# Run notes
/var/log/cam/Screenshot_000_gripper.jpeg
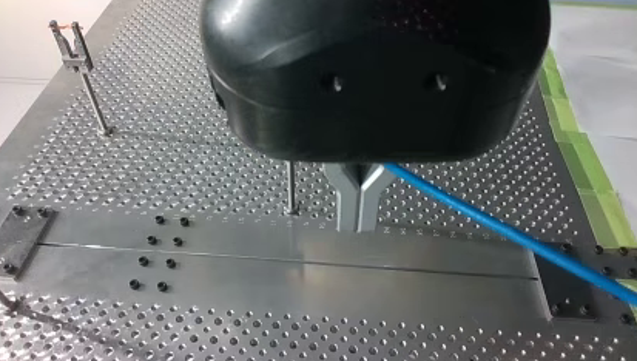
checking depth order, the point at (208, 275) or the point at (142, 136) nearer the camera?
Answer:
the point at (208, 275)
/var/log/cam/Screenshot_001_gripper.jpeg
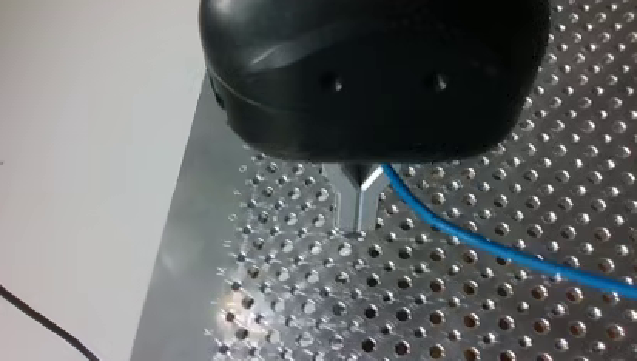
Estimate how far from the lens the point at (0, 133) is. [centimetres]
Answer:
40.6 cm
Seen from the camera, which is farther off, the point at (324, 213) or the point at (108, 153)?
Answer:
the point at (108, 153)
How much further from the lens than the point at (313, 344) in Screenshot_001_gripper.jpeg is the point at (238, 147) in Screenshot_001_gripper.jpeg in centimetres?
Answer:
7.2 cm
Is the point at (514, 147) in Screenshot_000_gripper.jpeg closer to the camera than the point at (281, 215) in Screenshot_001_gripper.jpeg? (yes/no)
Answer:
no
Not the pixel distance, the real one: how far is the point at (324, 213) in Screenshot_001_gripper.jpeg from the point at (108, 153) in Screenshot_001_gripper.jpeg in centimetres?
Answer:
18.7 cm
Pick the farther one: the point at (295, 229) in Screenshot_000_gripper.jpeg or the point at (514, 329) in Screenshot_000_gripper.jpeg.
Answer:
the point at (295, 229) in Screenshot_000_gripper.jpeg
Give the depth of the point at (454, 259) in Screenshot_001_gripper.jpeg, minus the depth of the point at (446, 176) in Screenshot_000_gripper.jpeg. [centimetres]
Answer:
-34.1 cm
